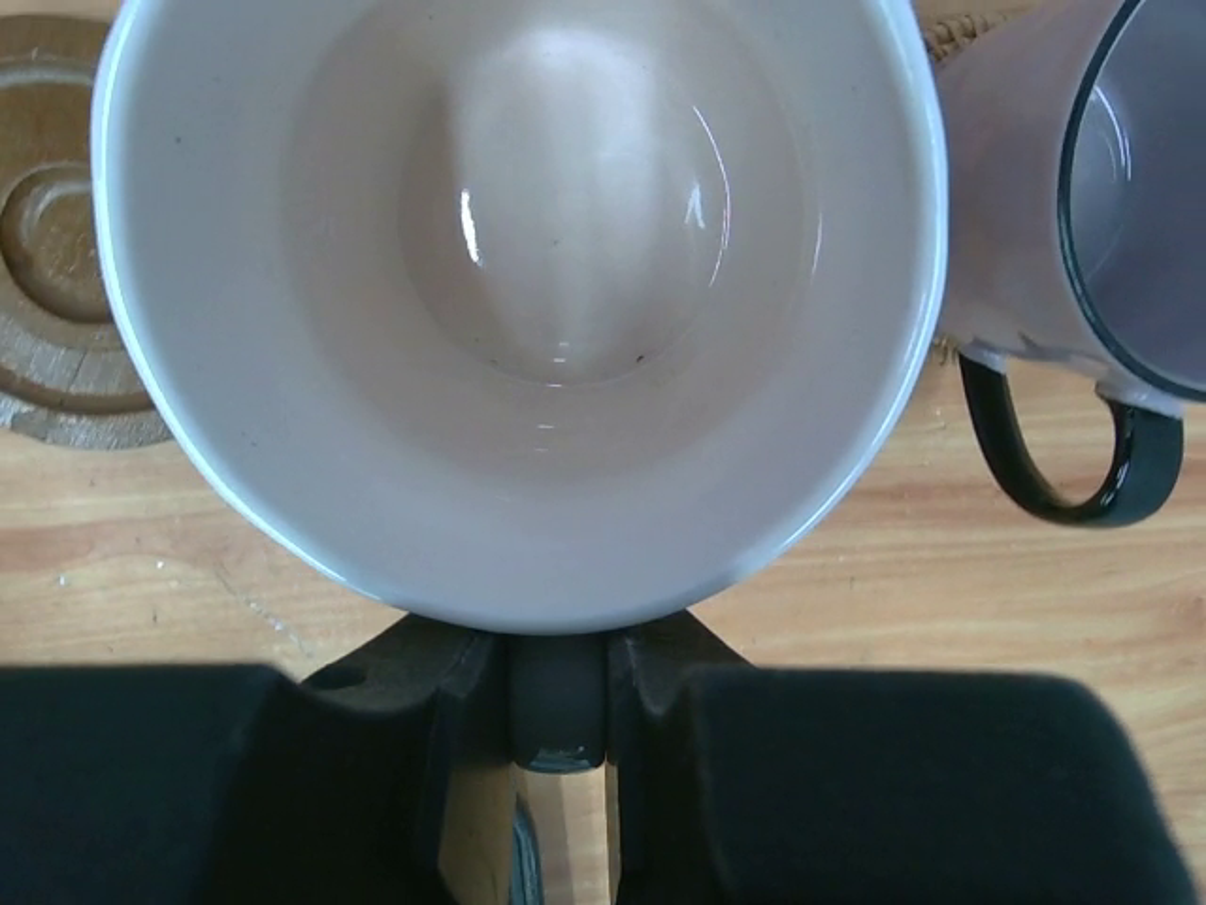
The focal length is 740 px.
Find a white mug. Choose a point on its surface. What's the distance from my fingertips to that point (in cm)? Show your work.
Where the fingertips would meet: pixel (565, 544), depth: about 14.9 cm
White mug: pixel (530, 306), depth: about 14.1 cm
Ahead = object depth - fingertip depth = 14.1 - 14.9 = -0.8 cm
Right of the fingertips: about -0.7 cm
Down from the fingertips: about -4.7 cm
Distance = sqrt(ahead^2 + right^2 + down^2) = sqrt((-0.8)^2 + (-0.7)^2 + (-4.7)^2) = 4.8 cm
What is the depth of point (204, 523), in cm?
22.1
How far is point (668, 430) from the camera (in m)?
0.115
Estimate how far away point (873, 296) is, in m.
0.090
